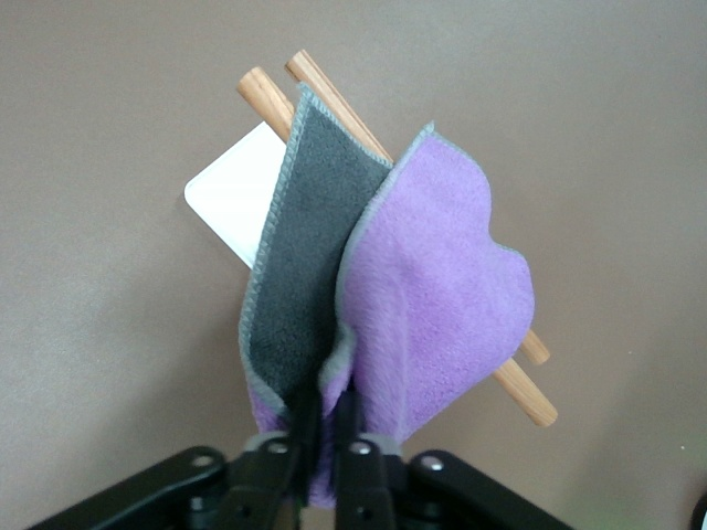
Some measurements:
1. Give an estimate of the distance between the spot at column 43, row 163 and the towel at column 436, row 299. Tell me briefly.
My estimate is 10.1 inches.
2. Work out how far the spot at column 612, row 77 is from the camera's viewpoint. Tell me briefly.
19.0 inches from the camera.
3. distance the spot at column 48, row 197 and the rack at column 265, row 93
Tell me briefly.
About 6.9 inches apart.
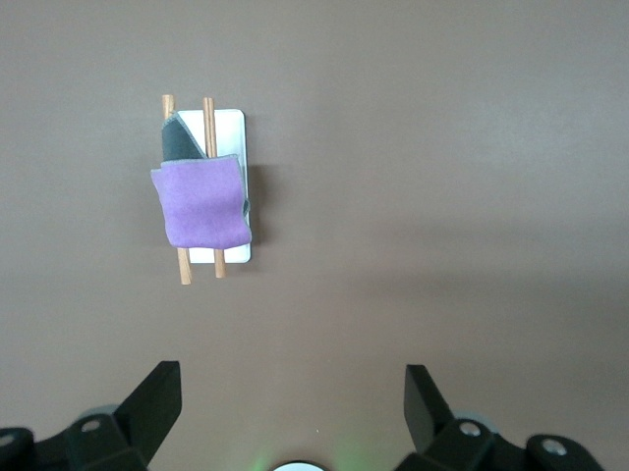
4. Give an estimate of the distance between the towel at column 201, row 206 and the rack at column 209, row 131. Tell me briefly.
My estimate is 3.9 inches.
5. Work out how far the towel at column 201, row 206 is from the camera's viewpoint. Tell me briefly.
19.1 inches from the camera.
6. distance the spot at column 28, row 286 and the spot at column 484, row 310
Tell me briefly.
About 30.4 inches apart.
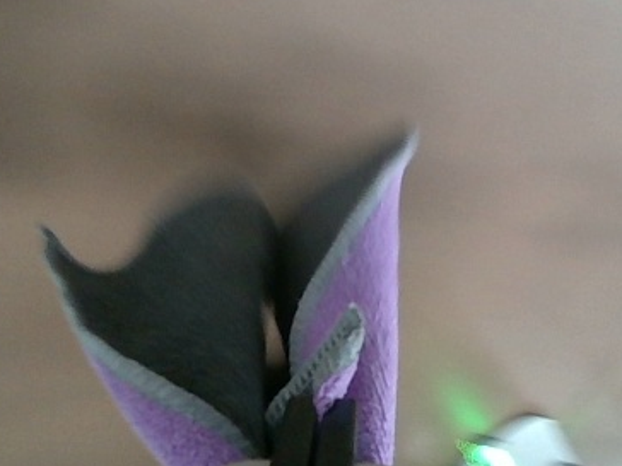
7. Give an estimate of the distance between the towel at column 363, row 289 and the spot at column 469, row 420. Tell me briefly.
My estimate is 33.4 inches.
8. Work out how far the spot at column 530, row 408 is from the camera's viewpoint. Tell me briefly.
40.5 inches from the camera.
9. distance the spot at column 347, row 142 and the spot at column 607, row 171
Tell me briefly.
About 14.0 inches apart.
